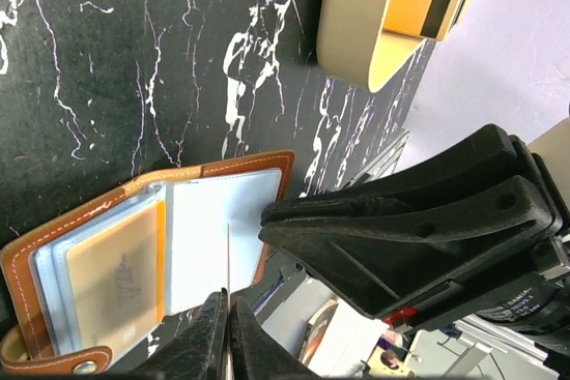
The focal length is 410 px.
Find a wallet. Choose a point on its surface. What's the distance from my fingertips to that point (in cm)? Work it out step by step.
Where the fingertips would meet: pixel (227, 300), depth: about 14.9 cm
Wallet: pixel (140, 255), depth: about 19.5 cm
Forward = object depth - fingertip depth = 19.5 - 14.9 = 4.6 cm
Right of the fingertips: about -4.3 cm
Down from the fingertips: about -1.6 cm
Distance = sqrt(forward^2 + right^2 + down^2) = sqrt(4.6^2 + (-4.3)^2 + (-1.6)^2) = 6.5 cm
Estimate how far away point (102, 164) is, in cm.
16.1
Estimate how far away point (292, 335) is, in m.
0.736
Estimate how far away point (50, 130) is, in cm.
13.5
